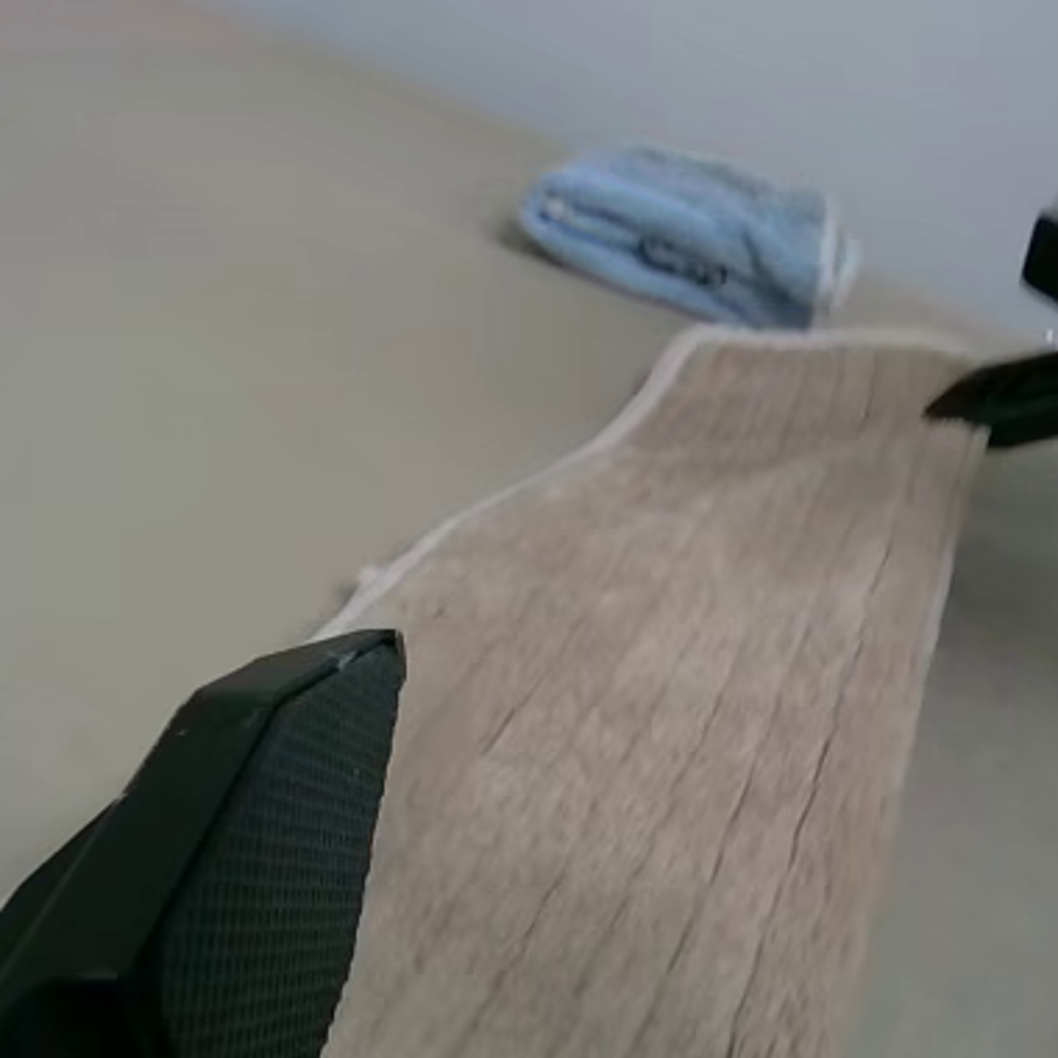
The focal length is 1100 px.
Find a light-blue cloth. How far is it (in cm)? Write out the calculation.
Position in the image: (691, 232)
Edge pixels: (534, 185), (848, 283)
Size in pixels = sqrt((848 - 534)**2 + (283 - 185)**2) = 329 px
Real size ~ 14.3 cm
Depth = focal length * real size / size in pixels = 1100 * 14.3 / 329 = 47.8 cm
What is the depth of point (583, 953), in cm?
17.2
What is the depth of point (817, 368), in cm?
39.4
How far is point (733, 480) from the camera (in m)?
0.329
